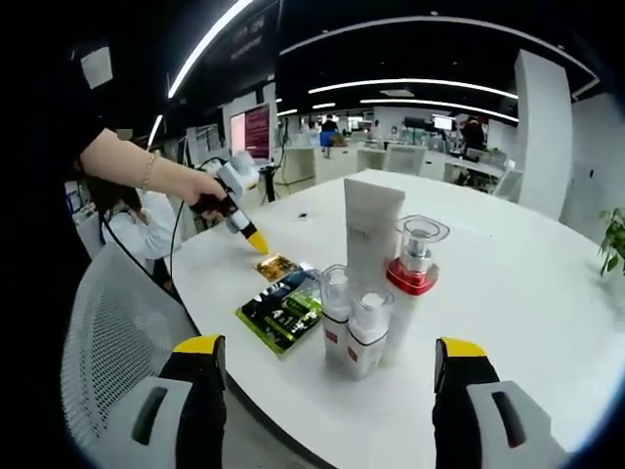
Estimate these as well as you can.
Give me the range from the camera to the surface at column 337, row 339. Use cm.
18.6 cm.
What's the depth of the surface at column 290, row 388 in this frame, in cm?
18.6 cm.
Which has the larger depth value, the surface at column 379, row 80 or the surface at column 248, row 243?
The surface at column 379, row 80.
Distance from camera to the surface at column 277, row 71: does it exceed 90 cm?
No.
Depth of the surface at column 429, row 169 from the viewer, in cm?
203.1 cm.
